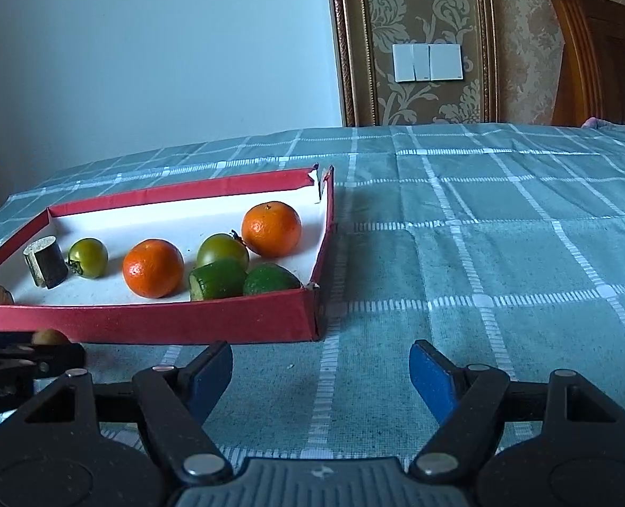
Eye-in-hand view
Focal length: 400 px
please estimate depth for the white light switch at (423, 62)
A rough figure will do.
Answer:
81 cm
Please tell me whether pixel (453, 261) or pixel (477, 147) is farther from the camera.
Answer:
Pixel (477, 147)
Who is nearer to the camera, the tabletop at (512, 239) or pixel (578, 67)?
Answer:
The tabletop at (512, 239)
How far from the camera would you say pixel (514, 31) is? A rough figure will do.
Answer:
85 cm
